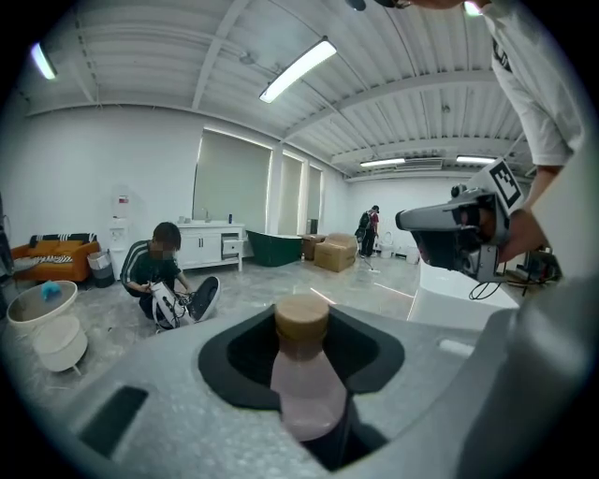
<question>Find which of the point at 312,135 and the point at 357,164 lies farther from the camera. Tell me briefly.</question>
<answer>Probably the point at 357,164.</answer>
<question>What distance separates the point at 394,129 from the camera? Answer in a sentence.</question>
<answer>The point at 394,129 sits about 2.16 m away.</answer>
<question>Check: the point at 343,168 nearer than 8 m to camera? True or false?</question>
<answer>True</answer>
<question>How far from the camera would you say the point at 325,209 is? Tell me briefly.</question>
<answer>4.45 m from the camera.</answer>
<question>Tell me how far into the scene the point at 261,273 sits, measured from the camera. Tell me briefly.</question>
<answer>Approximately 2.27 m.</answer>
